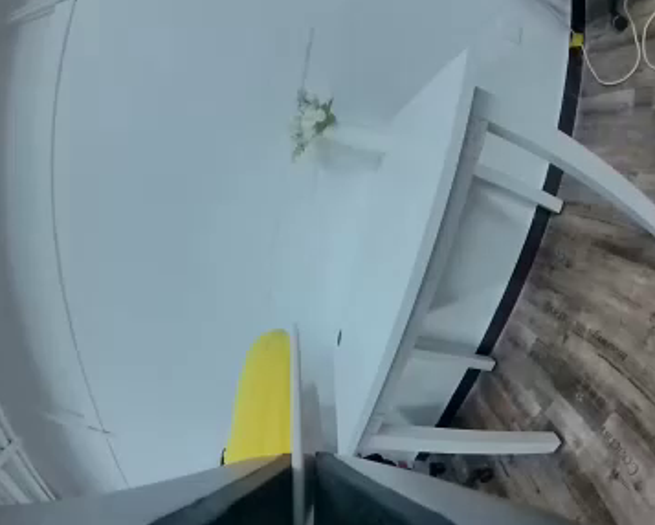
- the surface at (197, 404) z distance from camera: 1.324 meters.
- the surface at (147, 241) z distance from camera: 1.105 meters.
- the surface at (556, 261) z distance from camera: 1.016 meters.
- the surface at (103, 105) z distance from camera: 0.953 meters.
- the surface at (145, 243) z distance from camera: 1.107 meters.
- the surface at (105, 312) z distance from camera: 1.182 meters.
